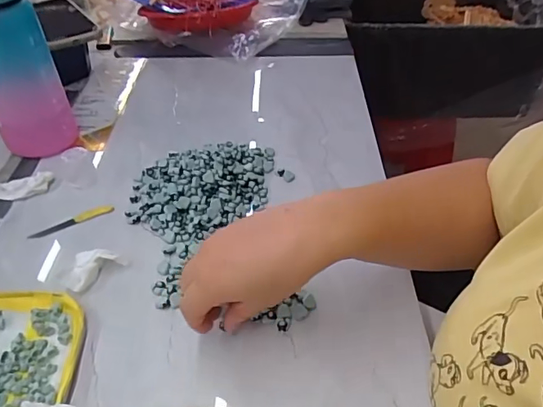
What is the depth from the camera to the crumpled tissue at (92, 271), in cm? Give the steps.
Edge pixels: (66, 288), (118, 254)
Real span across the line of sight ≈ 5.5 cm
Span in the image = √((118 - 66)² + (288 - 254)²) = 62 px
Focal length ≈ 480 px
Distance = focal length × real span / span in the image = 480 × 5.5 / 62 = 42.6 cm
